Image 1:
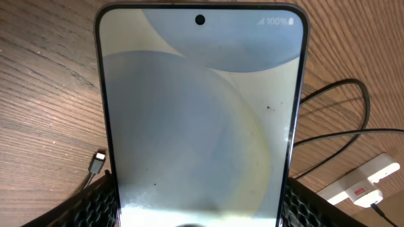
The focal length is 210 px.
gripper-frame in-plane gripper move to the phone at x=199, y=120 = left by 0.0 inches; up by 1.4 inches
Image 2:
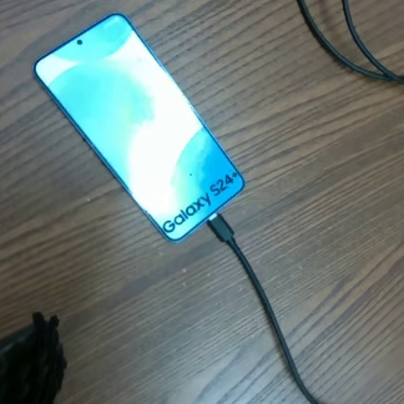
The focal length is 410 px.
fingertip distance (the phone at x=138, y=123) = 9.1 inches
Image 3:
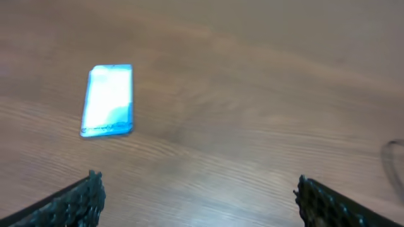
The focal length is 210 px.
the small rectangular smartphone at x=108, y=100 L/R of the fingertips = left
